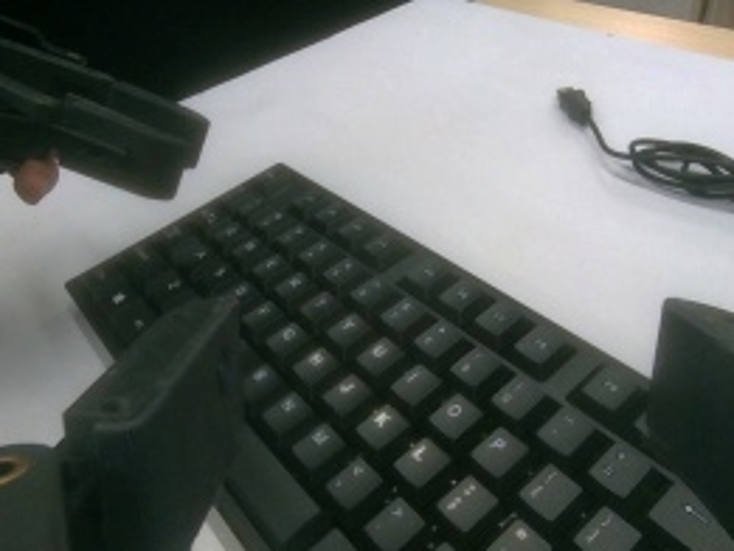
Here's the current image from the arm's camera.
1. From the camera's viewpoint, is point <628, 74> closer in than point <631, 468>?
No.
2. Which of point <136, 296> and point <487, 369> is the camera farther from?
point <136, 296>
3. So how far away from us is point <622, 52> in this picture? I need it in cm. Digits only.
42.7
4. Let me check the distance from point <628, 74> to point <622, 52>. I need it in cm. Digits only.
3.8
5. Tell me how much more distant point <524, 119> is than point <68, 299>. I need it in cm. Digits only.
6.8
